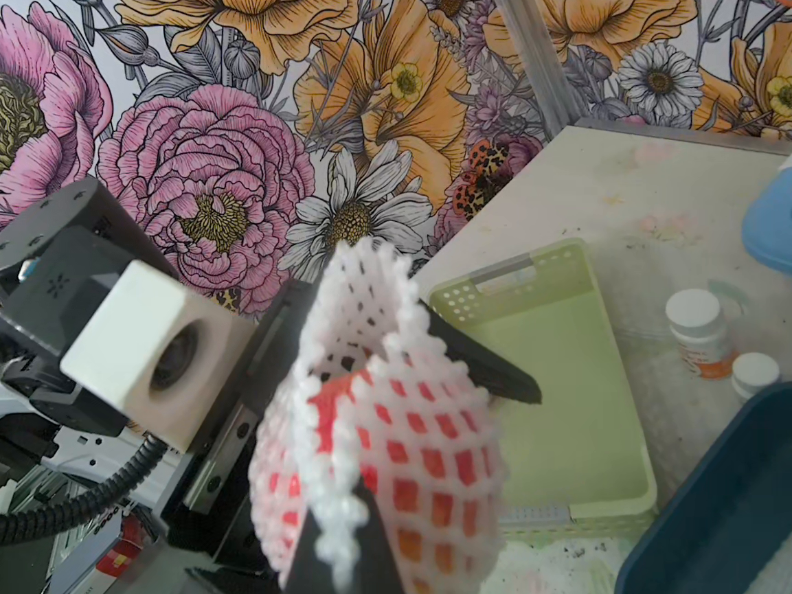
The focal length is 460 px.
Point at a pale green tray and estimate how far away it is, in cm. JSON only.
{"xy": [527, 304], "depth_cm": 61.5}
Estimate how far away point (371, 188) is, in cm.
79.5
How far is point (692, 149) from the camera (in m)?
0.641
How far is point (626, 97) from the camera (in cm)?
74.6
